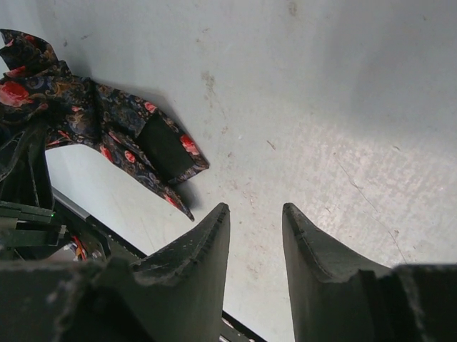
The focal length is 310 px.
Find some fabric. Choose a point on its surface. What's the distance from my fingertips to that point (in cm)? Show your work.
Where the fingertips would meet: pixel (254, 208), depth ~ 14.9 cm
Fabric: pixel (96, 117), depth ~ 26.8 cm
Ahead = object depth - fingertip depth = 26.8 - 14.9 = 11.9 cm
Right of the fingertips ~ -13.9 cm
Down from the fingertips ~ -6.6 cm
Straight-line distance = sqrt(ahead**2 + right**2 + down**2) = sqrt(11.9**2 + (-13.9)**2 + (-6.6)**2) = 19.5 cm
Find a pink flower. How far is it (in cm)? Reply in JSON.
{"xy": [12, 94], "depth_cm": 22.1}
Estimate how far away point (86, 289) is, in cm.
3.3
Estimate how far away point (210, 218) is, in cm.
11.9
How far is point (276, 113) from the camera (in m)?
0.178
